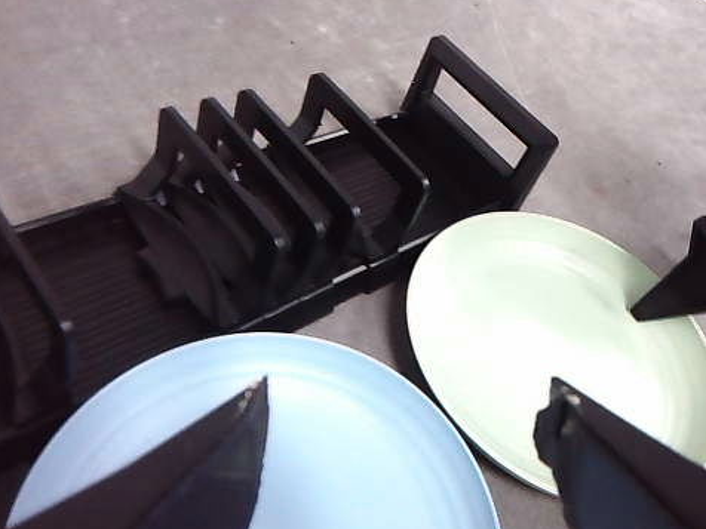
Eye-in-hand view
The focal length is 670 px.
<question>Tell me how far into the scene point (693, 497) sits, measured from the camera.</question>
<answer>7.1 centimeters</answer>
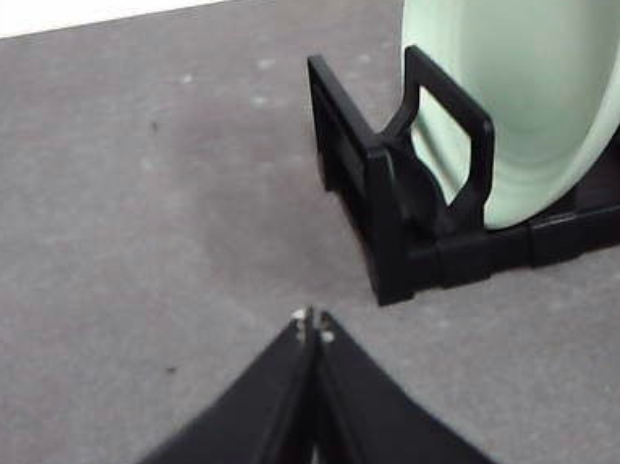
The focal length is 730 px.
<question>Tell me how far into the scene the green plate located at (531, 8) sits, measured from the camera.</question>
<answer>34.2 centimeters</answer>
